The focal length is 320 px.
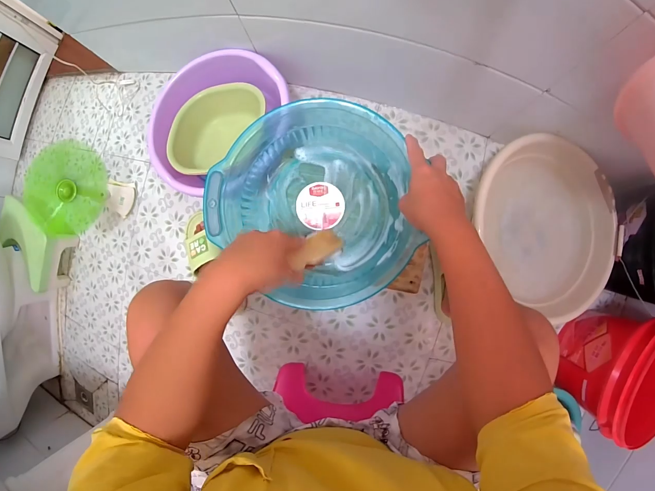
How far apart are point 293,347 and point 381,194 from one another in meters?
0.48

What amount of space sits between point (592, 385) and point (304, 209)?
805mm

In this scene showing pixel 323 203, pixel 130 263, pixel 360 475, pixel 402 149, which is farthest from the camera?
pixel 130 263

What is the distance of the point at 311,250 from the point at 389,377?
49.2cm

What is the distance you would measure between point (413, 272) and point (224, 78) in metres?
0.61

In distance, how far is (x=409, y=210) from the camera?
13.40 inches

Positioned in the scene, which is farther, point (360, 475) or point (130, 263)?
point (130, 263)

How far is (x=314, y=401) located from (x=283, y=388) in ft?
0.32

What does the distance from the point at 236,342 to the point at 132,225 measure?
18.83 inches

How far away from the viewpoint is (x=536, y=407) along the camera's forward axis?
0.656ft

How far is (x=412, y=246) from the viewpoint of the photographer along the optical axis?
0.41 meters

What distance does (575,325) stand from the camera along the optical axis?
700 mm

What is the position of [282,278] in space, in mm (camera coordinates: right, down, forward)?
(-45, 33, 311)

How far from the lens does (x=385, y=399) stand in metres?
0.66

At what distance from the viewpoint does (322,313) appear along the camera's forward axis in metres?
0.79

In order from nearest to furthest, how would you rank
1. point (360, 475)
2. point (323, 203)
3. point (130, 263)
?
point (360, 475), point (323, 203), point (130, 263)

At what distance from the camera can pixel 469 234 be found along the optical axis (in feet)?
0.96

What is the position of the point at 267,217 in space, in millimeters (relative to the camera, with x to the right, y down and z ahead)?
(-101, -47, 522)

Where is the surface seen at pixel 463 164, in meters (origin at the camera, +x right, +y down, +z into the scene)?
(0.354, -0.211, 0.756)

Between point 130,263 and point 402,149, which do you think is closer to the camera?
point 402,149

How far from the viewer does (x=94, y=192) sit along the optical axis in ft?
2.36

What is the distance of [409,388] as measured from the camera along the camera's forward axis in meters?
0.78

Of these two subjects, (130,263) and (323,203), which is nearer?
(323,203)
